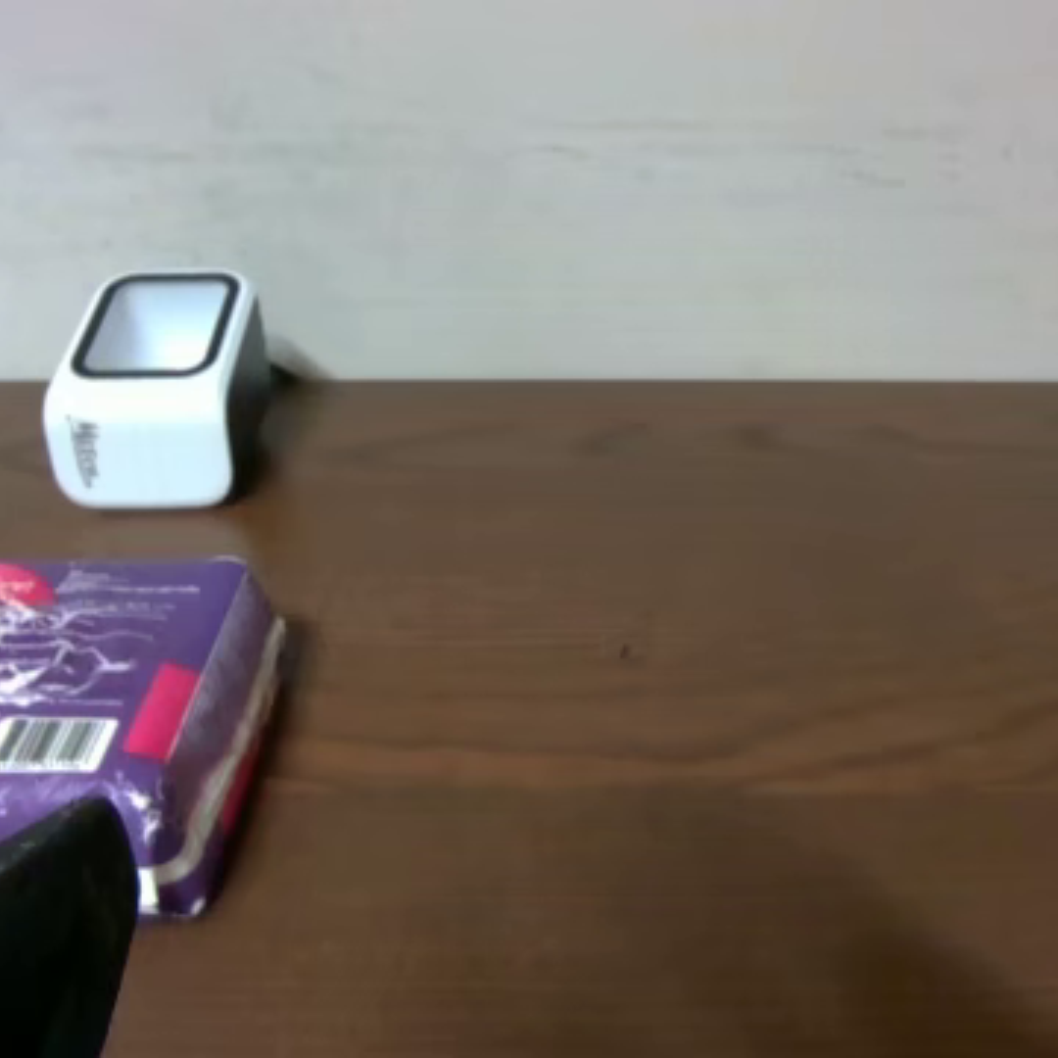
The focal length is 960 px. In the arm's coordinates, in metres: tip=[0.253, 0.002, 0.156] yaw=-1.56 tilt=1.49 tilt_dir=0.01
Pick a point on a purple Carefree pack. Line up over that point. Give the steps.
Purple Carefree pack: pixel (33, 686)
Going straight down, the gripper lands: below the image
Error right in the image ≈ -0.162 m
Error up in the image ≈ 0.149 m
Image right, in the arm's axes = (cos(yaw), sin(yaw)) = (cos(-1.56), sin(-1.56)) = (0.011, -1.000)
Image up, in the arm's axes = (-sin(yaw), cos(yaw)) = (1.000, 0.011)
Move = error right × image right + error up × image up = -0.162 × (0.011, -1.000) + 0.149 × (1.000, 0.011) = (0.147, 0.164) m
Target = tip + move = (0.253, 0.002) + (0.147, 0.164) = (0.400, 0.166) m
Length of the move = √(0.147² + 0.164²) = 0.220 m
Lined up to begin with (within 0.02 m)? 0.220 ≥ 0.02, so no
